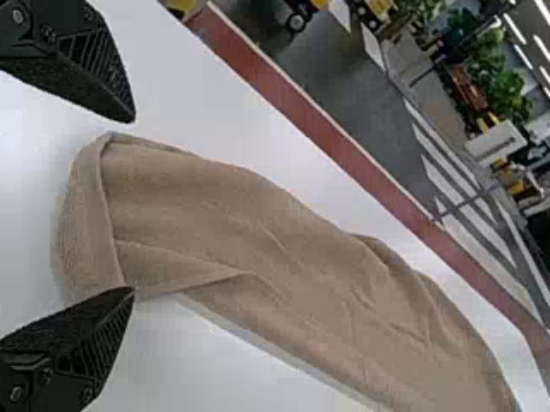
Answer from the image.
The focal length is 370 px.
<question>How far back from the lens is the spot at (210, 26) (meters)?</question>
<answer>2.62</answer>
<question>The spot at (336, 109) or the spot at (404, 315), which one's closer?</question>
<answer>spot at (404, 315)</answer>
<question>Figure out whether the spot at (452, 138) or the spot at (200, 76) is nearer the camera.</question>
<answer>spot at (200, 76)</answer>
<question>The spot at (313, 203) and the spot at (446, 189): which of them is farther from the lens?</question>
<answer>spot at (446, 189)</answer>
